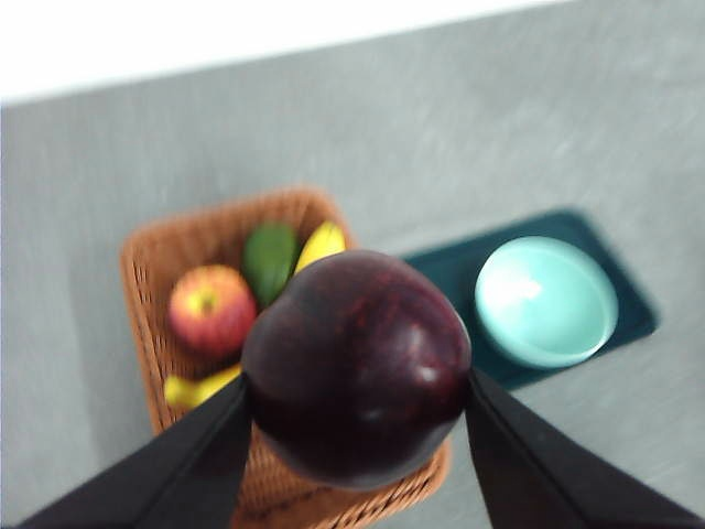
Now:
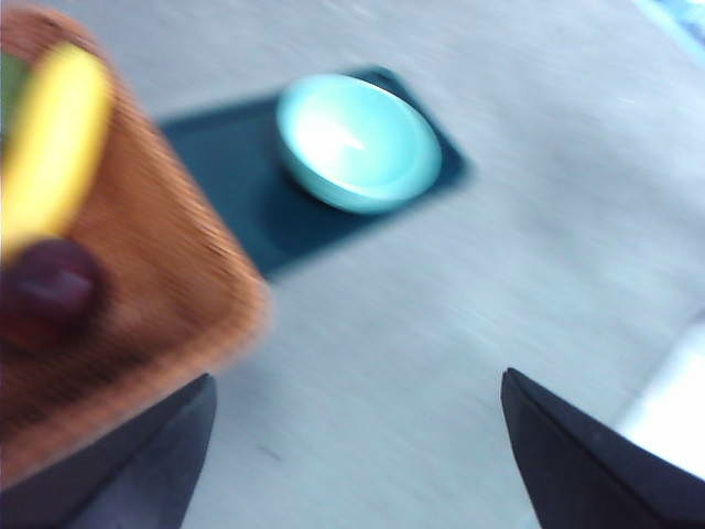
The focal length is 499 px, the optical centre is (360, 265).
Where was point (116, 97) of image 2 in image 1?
hidden
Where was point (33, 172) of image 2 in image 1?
hidden
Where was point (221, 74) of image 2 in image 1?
[428, 220]
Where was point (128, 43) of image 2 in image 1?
[360, 195]
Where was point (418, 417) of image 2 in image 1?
out of view
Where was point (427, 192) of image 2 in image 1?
[607, 344]
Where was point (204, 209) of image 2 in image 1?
hidden
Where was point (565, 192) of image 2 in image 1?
out of view
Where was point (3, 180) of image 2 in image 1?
hidden
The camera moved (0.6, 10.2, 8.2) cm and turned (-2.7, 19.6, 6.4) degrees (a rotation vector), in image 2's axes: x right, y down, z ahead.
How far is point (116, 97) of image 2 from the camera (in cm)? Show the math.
Match in image 1: hidden, so can't triangulate
Depth by eye ≈ 33.3 cm
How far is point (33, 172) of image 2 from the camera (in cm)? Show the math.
Match in image 1: hidden, so can't triangulate
Depth by eye ≈ 29.1 cm
